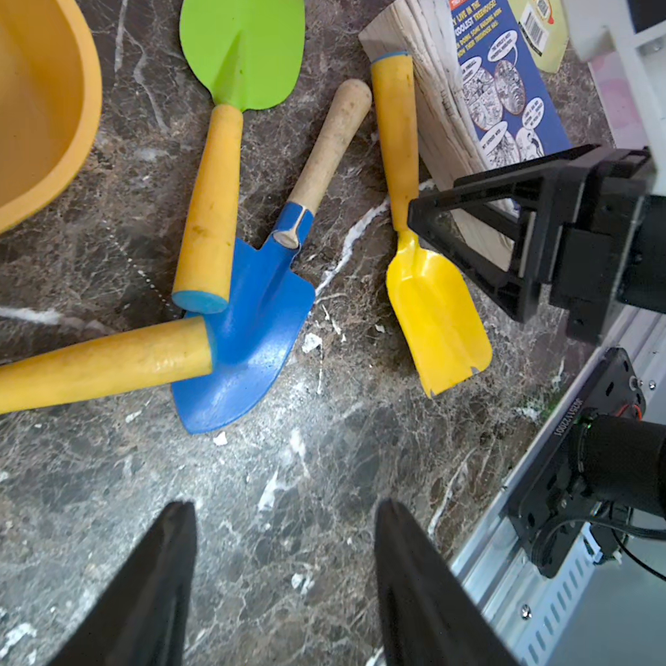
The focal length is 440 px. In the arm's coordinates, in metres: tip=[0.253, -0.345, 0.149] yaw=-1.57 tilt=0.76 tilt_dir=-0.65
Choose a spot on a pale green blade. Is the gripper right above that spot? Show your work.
Pale green blade: at (241, 23)
Where the gripper would land: (144, 418)
Gap right in the image: about 0.042 m
Gap up in the image: about 0.198 m
Image right, in the arm's axes = (cos(yaw), sin(yaw)) = (cos(-1.57), sin(-1.57)) = (0.001, -1.000)
Image up, in the arm's axes = (-sin(yaw), cos(yaw)) = (1.000, 0.001)
Move = gap right * image right + gap up * image up = 0.042 * (0.001, -1.000) + 0.198 * (1.000, 0.001) = (0.198, -0.042) m
Goal = tip + move = (0.253, -0.345) + (0.198, -0.042) = (0.451, -0.387) m
Distance to move = sqrt(0.198^2 + (-0.042)^2) = 0.202 m
Lined up (within 0.02 m)? 0.202 >= 0.02, so no
